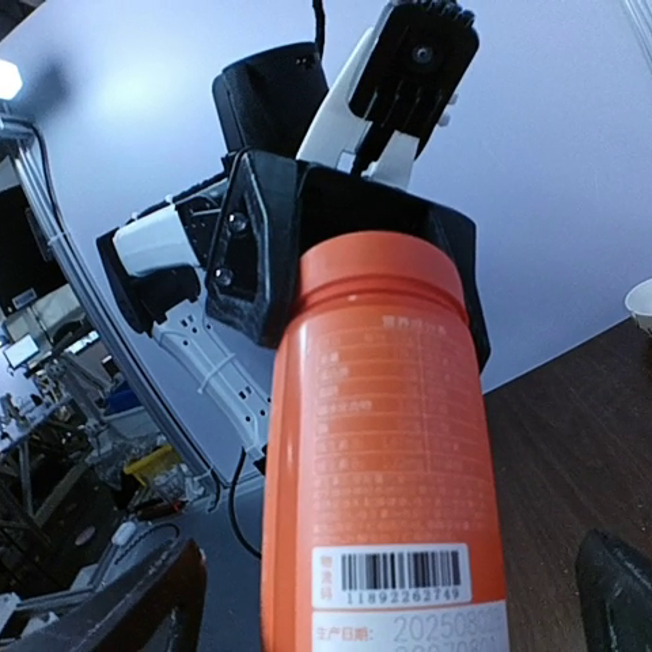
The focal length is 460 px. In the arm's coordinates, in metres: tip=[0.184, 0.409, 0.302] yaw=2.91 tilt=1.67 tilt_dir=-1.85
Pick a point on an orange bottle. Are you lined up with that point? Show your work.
Orange bottle: at (383, 550)
Going straight down, the gripper lands at: (390, 569)
Gap right in the image ≈ 0.008 m
Gap up in the image ≈ -0.016 m, after correcting for the viewing angle (in raw pixels, the point is above the landing spot)
Image right, in the arm's axes = (cos(yaw), sin(yaw)) = (cos(2.91), sin(2.91)) = (-0.973, 0.230)
Image up, in the arm's axes = (-sin(yaw), cos(yaw)) = (-0.230, -0.973)
Move = gap right × image right + gap up × image up = 0.008 × (-0.973, 0.230) + (-0.016) × (-0.230, -0.973) = (-0.004, 0.017) m
New position = tip + move = (0.184, 0.409) + (-0.004, 0.017) = (0.180, 0.426) m
Length of the move = √((-0.004)² + 0.017²) = 0.017 m
Lined up (within 0.02 m)? 0.017 < 0.02, so yes
